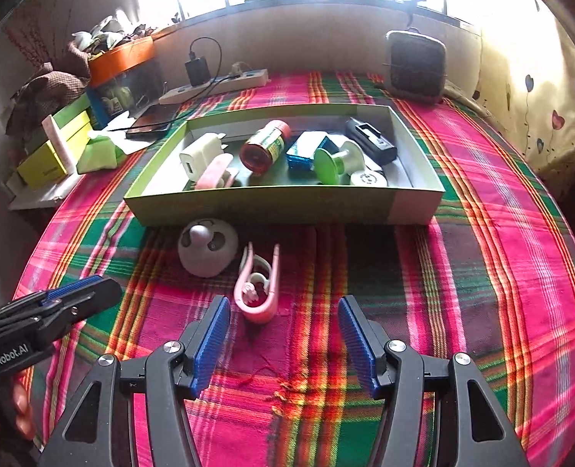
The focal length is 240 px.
(1) Does the shallow green box located at (283, 206) appear closer to the camera than the red jar located at (264, 147) in this picture?
Options: Yes | No
Solution: Yes
(2) How far is the phone located at (149, 124) located from the power strip located at (251, 80)?
Options: 17 inches | 33 inches | 5 inches | 9 inches
Solution: 9 inches
(3) which is deeper the white charger located at (201, 154) or the power strip located at (251, 80)
Options: the power strip | the white charger
Solution: the power strip
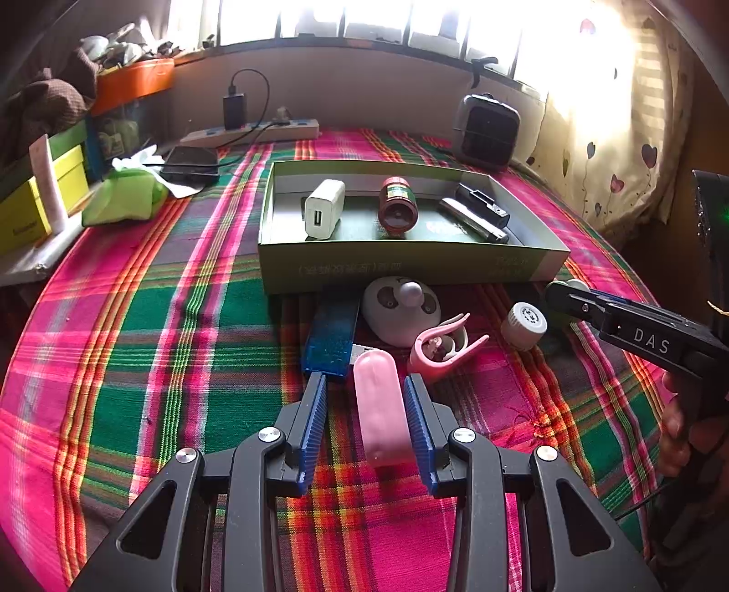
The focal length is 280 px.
(4) Does the pink case located at (380, 405) appear closer to the camera than point (256, 254) in this picture?
Options: No | Yes
Solution: Yes
(5) How far is the pink case located at (380, 405) located from point (326, 300)?
Options: 10 inches | 3 inches | 7 inches | 4 inches
Solution: 3 inches
(6) which is deeper point (379, 171) or point (127, 343)
Options: point (379, 171) | point (127, 343)
Solution: point (379, 171)
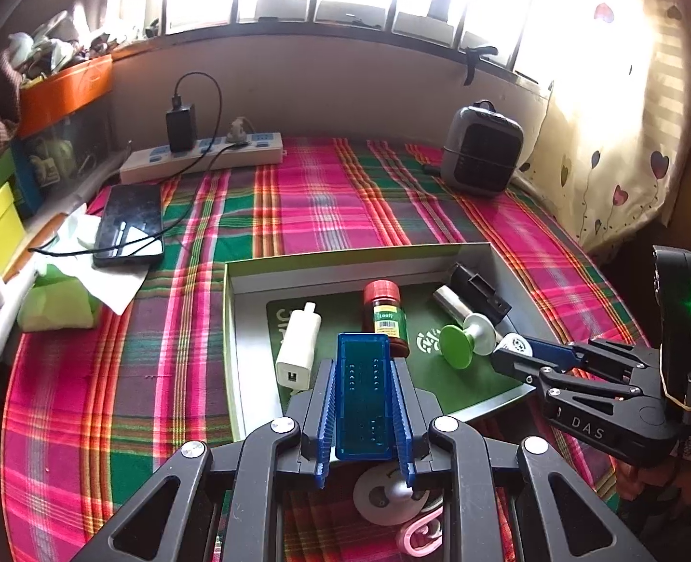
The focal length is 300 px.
(7) Does the green tray located at (245, 281) appear closer to the camera than the blue case located at (363, 392) in this picture?
Options: No | Yes
Solution: No
(8) How far is the white-capped jar located at (514, 344) located from point (538, 221)?
Options: 8 inches | 13 inches
Solution: 13 inches
(9) which is deeper point (538, 221) or the white disc located at (385, 499)
Options: point (538, 221) | the white disc located at (385, 499)
Solution: point (538, 221)
